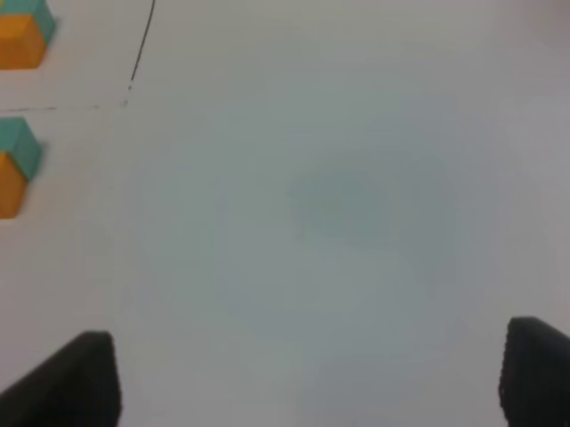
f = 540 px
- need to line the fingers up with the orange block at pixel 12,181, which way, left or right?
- Left!
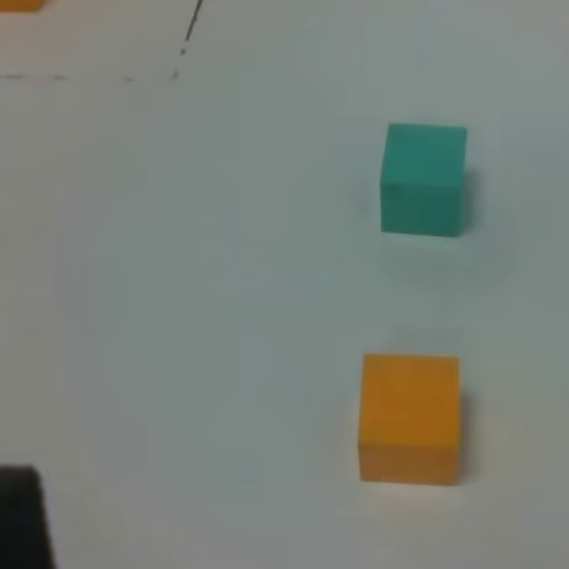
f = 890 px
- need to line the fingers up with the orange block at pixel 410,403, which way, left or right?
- Right!
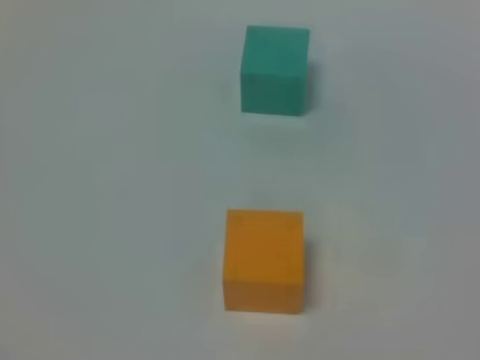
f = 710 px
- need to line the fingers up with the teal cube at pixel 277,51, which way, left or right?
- Right!
